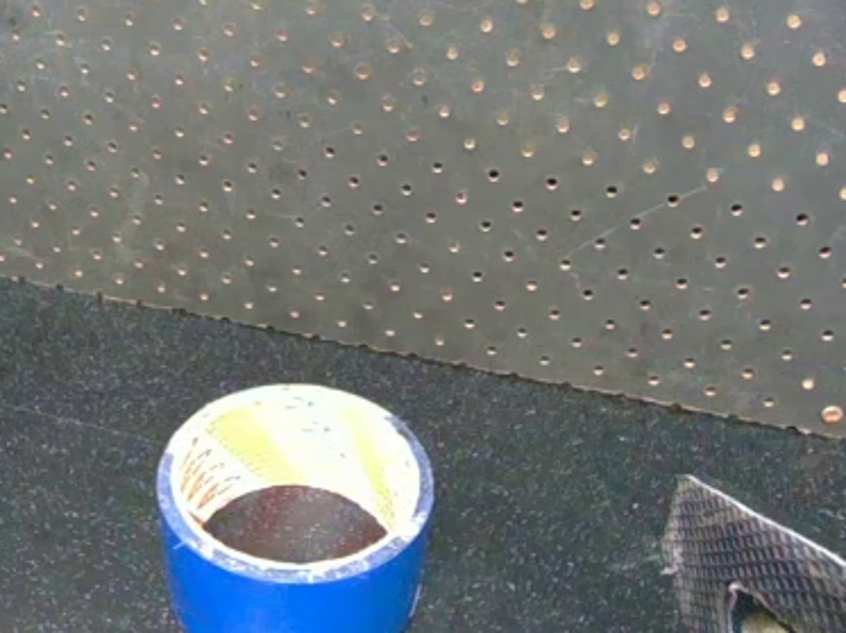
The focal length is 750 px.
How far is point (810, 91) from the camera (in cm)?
28.6
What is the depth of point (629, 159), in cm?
31.8
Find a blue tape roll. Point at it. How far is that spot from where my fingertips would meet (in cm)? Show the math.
Where the fingertips would meet: at (324, 492), depth ≈ 9.9 cm
Blue tape roll: at (273, 611), depth ≈ 22.3 cm
Ahead = object depth - fingertip depth = 22.3 - 9.9 = 12.4 cm
Right of the fingertips ≈ -1.5 cm
Down from the fingertips ≈ 7.4 cm
Straight-line distance = sqrt(ahead^2 + right^2 + down^2) = sqrt(12.4^2 + (-1.5)^2 + 7.4^2) = 14.5 cm
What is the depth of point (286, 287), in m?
0.394
